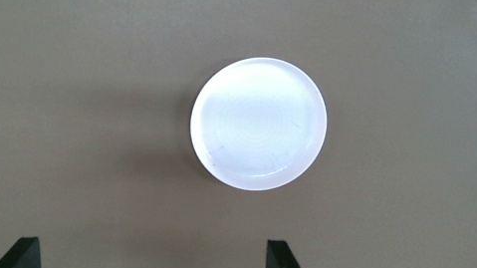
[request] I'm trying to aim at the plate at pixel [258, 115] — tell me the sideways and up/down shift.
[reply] right by 11.9 cm, up by 0.8 cm
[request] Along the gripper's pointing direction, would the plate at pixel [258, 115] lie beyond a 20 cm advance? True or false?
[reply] true
